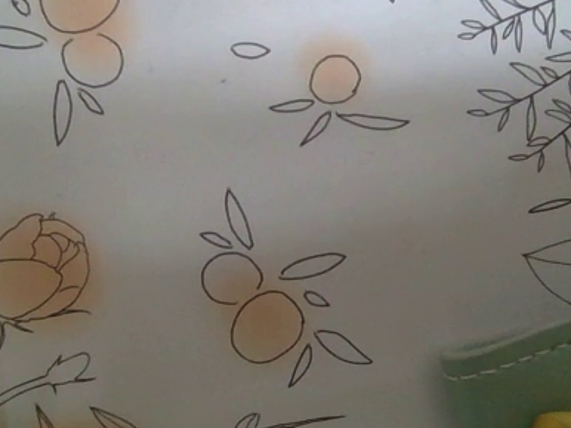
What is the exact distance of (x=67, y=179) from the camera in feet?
0.304

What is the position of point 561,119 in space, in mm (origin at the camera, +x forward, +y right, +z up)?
(98, 47, 16)

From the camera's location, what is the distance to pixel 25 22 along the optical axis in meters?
0.092

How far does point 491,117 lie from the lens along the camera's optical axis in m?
0.097

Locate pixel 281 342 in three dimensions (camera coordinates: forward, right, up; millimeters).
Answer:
(96, -1, -22)

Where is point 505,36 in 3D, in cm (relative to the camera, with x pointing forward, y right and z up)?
(9.7, 3.7, 3.0)

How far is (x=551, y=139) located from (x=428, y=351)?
4.2 centimetres

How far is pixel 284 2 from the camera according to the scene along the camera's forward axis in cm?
9.4

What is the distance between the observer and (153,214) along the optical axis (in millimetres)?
94

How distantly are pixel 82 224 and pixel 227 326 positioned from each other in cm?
2.9

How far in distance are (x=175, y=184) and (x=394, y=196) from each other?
0.036 m

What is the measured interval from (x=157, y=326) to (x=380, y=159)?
1.82 inches

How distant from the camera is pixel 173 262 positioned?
0.309 ft

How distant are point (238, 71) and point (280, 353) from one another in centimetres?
4.7

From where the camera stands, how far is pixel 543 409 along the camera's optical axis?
9.0 cm

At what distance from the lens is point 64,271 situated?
9.3 centimetres

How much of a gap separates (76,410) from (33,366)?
0.40 inches

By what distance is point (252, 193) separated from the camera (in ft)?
0.311
